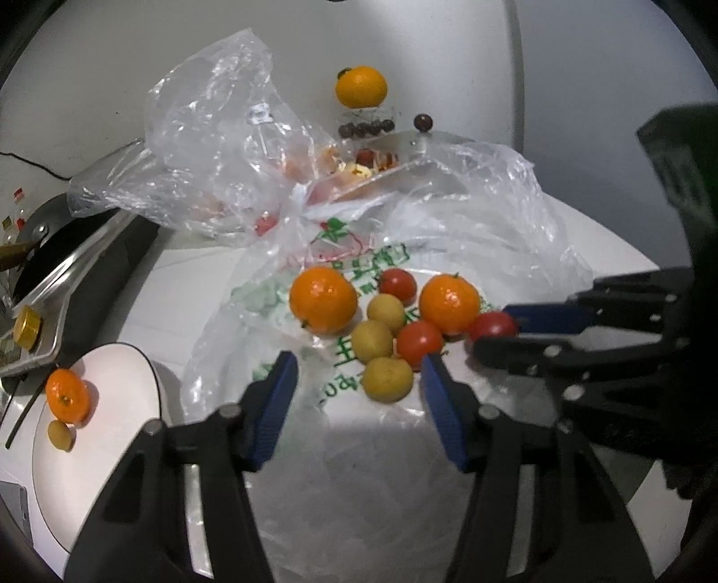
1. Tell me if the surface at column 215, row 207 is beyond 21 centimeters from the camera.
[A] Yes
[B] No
[A]
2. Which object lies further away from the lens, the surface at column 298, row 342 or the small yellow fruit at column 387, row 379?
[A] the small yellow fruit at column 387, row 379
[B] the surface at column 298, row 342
[B]
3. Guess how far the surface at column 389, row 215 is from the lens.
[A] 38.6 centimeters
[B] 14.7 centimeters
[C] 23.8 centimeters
[C]
